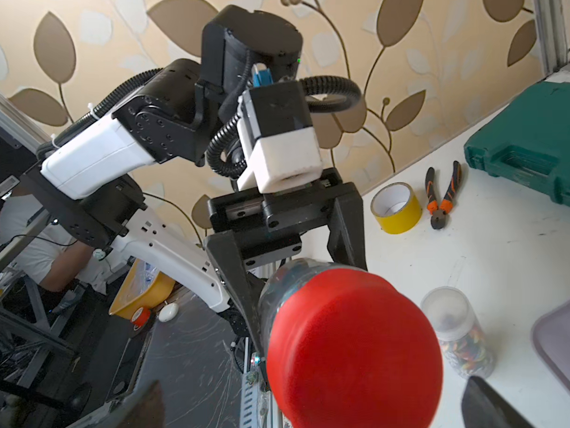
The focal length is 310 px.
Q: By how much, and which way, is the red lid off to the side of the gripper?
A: Right 1.5 cm.
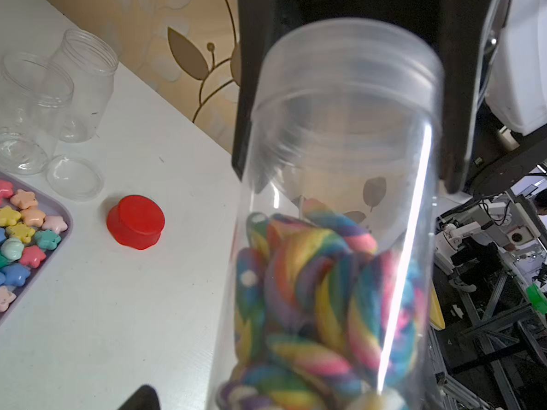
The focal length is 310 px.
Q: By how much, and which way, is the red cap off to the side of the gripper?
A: Left 19.5 cm.
